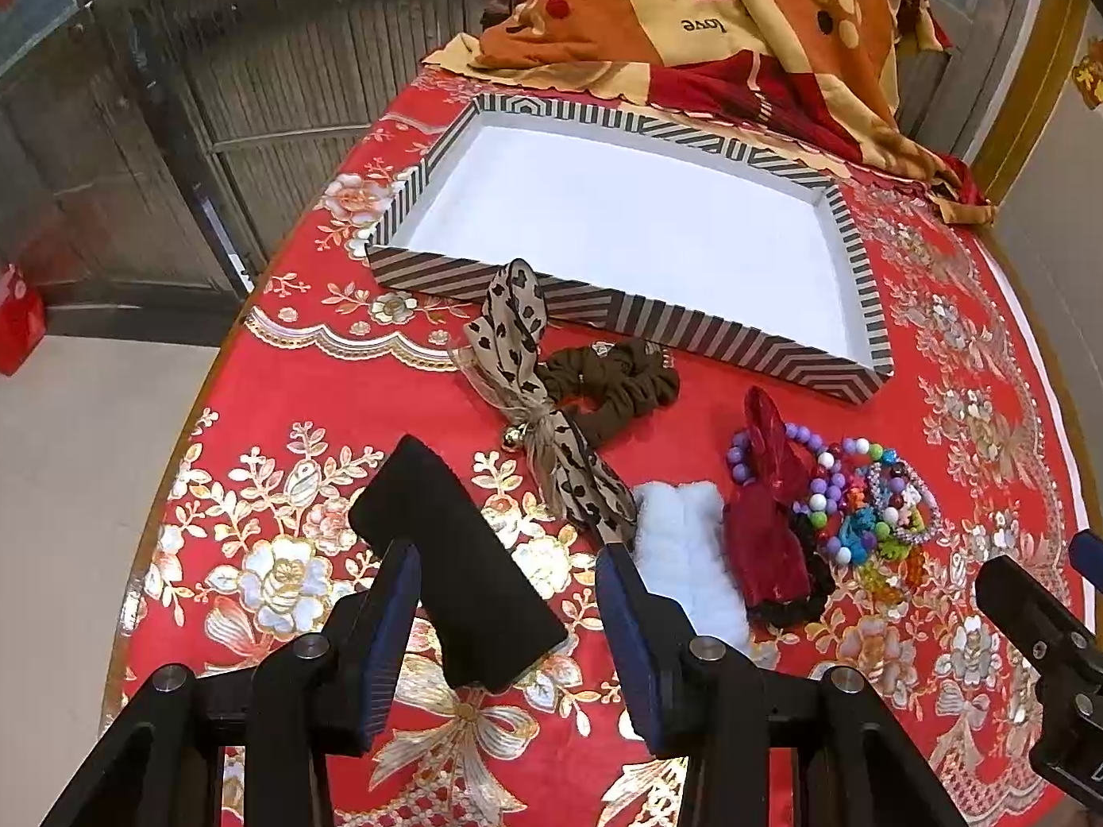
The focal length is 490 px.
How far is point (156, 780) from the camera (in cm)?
4.3
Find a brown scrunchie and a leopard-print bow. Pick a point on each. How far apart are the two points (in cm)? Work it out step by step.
Brown scrunchie: pixel (628, 381), depth: about 23.8 cm
Leopard-print bow: pixel (580, 488), depth: about 21.9 cm
Offset in the image plane: about 5.8 cm
Depth offset = 23.8 - 21.9 = 1.9 cm
Straight-line distance = sqrt(offset in the image plane^2 + depth offset^2) = sqrt(5.8^2 + 1.9^2) = 6.1 cm
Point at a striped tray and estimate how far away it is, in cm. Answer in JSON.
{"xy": [680, 327], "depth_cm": 25.4}
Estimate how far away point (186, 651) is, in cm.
19.7
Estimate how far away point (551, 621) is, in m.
0.199
